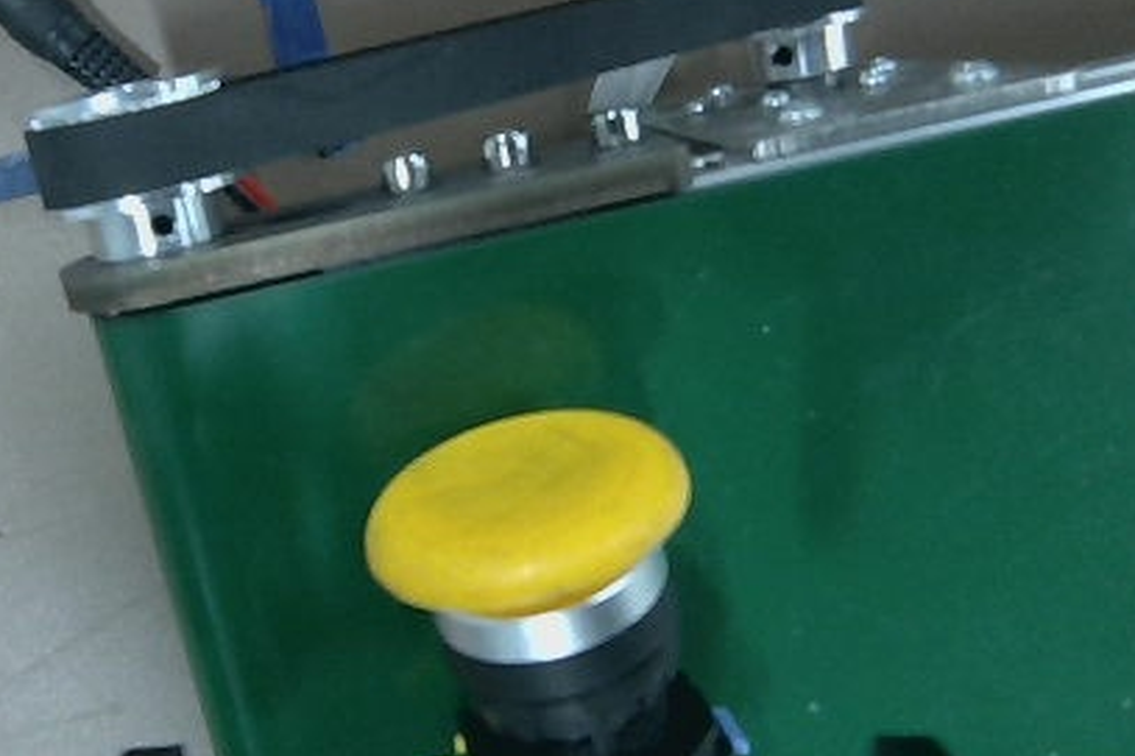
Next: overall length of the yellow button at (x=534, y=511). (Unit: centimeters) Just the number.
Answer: 4.1
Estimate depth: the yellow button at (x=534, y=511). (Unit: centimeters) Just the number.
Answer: 15.7
